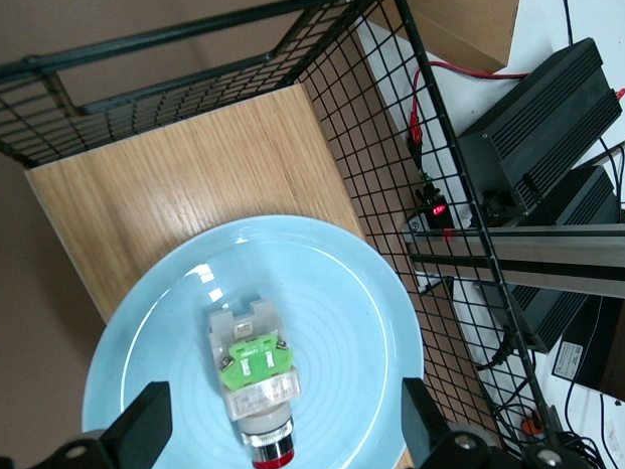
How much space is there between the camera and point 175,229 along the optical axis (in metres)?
0.209

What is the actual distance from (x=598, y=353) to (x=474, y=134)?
0.363 m

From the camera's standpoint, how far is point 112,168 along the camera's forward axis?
0.197 m

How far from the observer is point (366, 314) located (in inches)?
9.75

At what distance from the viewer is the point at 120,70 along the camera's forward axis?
1.117 feet

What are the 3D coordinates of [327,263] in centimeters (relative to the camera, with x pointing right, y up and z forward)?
(0.9, -1.7, 23.4)

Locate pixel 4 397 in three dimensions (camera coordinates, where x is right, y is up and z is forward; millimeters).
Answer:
(-245, -129, 306)

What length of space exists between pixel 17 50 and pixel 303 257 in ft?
0.958

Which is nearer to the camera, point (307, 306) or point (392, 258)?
point (307, 306)

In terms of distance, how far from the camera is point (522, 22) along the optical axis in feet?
1.795

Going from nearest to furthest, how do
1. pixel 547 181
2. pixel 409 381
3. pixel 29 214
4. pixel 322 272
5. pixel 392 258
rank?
pixel 409 381, pixel 322 272, pixel 29 214, pixel 392 258, pixel 547 181

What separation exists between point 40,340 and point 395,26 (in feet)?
1.549

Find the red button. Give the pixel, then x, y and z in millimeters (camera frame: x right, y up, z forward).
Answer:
(253,383), at (-28, -71, 184)

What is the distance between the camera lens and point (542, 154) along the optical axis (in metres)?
0.474

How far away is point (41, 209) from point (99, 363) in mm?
207

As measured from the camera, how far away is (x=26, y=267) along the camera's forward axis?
31.2 centimetres

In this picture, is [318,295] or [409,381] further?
[318,295]

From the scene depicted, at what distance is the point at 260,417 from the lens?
0.187 metres
